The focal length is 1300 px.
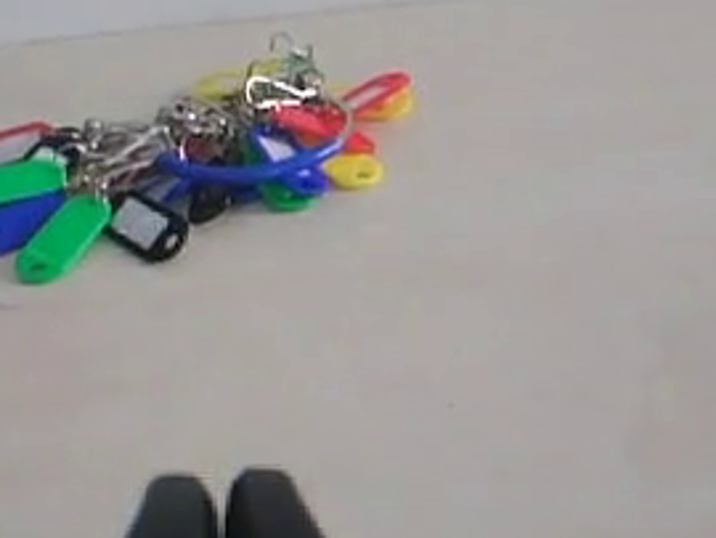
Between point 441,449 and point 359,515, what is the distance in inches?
1.45

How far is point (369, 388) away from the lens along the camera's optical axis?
1.421ft

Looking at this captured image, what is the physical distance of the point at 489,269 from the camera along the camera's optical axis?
1.591ft

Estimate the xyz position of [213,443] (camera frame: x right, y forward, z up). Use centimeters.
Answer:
(-4.6, 41.5, -5.6)

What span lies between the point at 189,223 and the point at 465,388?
148 mm

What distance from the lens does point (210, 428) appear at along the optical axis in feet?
1.383

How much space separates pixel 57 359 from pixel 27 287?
4.9cm

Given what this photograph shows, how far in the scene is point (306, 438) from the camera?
0.414m

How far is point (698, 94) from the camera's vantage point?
0.583 m

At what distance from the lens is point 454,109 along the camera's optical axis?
1.921 ft

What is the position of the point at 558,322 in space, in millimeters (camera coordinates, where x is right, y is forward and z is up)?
(68, 456, -18)

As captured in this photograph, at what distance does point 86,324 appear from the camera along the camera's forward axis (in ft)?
1.545

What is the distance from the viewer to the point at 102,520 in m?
0.390

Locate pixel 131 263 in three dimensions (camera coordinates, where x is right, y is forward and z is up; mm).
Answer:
(-88, 501, 2)

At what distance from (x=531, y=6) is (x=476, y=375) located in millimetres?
295

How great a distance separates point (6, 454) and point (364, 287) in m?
0.142

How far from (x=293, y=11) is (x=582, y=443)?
0.348 m

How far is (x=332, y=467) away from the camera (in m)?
0.403
